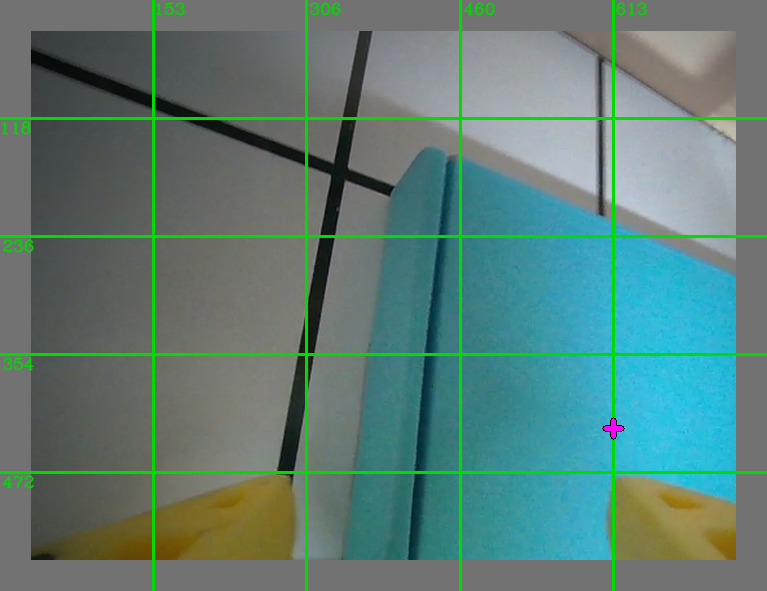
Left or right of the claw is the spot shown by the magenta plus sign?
right
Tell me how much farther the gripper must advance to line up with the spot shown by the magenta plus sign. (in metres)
around 0.040 m
